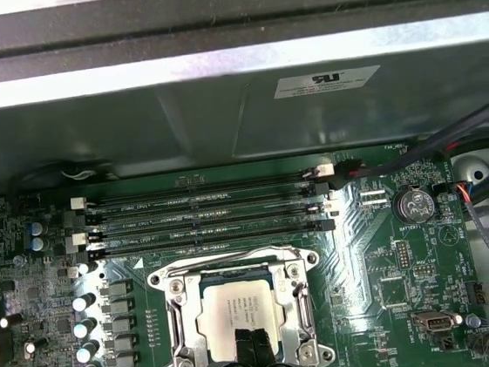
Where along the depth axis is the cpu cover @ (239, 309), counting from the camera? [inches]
Somewhere near 7.7 in.

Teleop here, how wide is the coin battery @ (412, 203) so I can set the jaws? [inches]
About 0.9 in across.

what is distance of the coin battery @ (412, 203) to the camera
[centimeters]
It's roughly 20.3 cm from the lens.

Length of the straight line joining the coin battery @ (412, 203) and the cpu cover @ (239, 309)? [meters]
Looks like 0.120 m.

